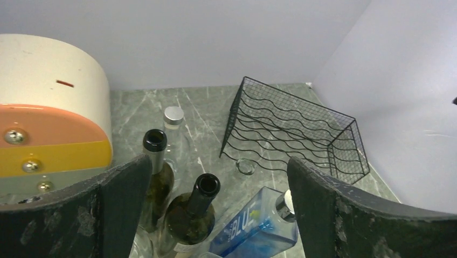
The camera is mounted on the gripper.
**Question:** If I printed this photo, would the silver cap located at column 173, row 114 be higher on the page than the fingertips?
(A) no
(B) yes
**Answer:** B

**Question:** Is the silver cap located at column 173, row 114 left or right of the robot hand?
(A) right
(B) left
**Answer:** B

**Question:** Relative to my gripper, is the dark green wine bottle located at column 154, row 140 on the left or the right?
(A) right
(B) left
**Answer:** B

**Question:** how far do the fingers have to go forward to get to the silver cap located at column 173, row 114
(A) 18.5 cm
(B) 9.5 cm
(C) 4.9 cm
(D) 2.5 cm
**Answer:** A

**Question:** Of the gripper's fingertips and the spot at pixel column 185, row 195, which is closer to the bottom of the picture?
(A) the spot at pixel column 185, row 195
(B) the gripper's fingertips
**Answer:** A

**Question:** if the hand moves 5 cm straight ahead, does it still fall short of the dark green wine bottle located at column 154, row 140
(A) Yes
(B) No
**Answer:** A

